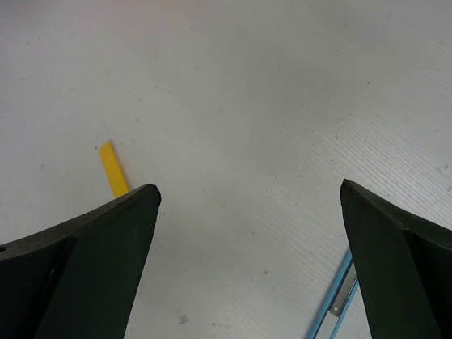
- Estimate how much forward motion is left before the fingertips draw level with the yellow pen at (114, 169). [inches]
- 3.7 in
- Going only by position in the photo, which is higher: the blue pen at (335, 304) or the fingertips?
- the fingertips
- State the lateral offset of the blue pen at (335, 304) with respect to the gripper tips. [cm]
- right by 6.7 cm
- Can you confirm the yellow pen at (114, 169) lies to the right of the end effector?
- no
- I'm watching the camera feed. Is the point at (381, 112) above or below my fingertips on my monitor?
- above
